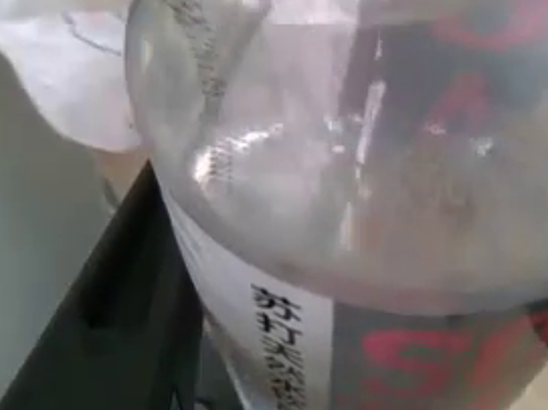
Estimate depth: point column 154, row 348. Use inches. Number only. 3.2
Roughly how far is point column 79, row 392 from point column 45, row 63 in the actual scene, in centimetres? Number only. 48.6
